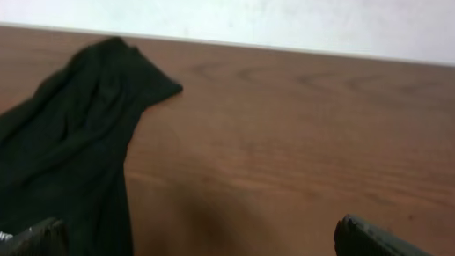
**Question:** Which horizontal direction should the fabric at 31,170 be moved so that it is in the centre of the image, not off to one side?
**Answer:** right

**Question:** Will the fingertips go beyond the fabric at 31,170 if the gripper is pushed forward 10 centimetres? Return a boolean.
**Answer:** false

